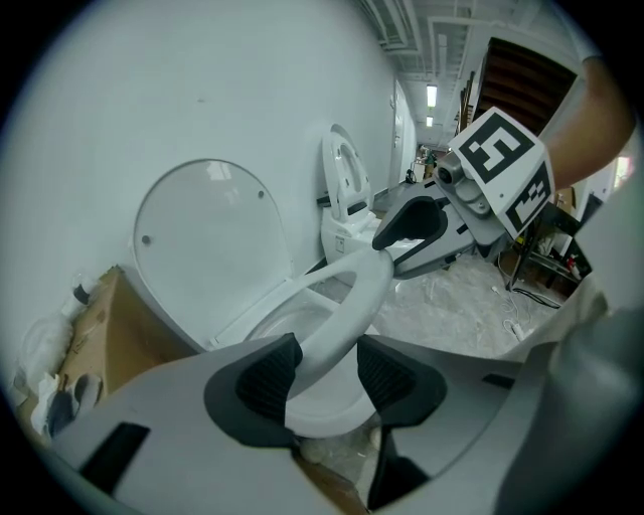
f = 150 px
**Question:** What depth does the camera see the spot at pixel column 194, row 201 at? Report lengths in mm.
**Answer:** 239

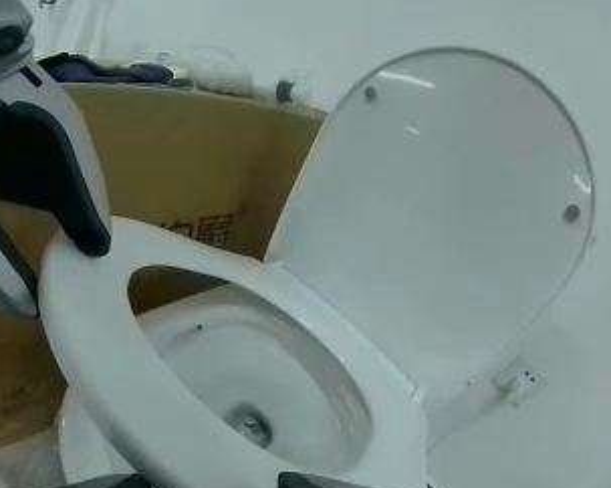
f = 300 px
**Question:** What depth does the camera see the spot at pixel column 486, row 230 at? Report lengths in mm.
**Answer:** 366

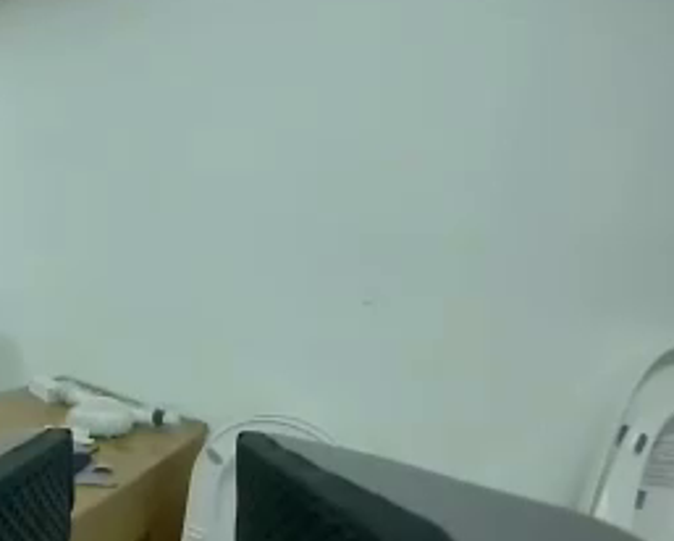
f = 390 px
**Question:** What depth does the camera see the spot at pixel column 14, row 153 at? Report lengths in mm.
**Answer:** 1225

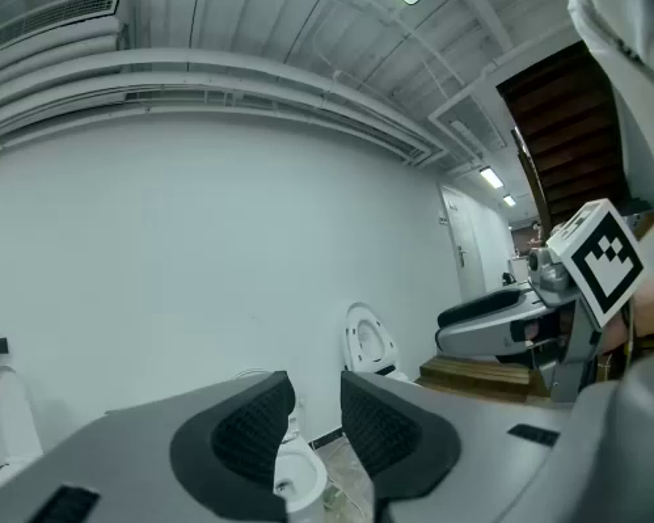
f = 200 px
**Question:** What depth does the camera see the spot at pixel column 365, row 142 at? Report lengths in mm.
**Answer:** 2201

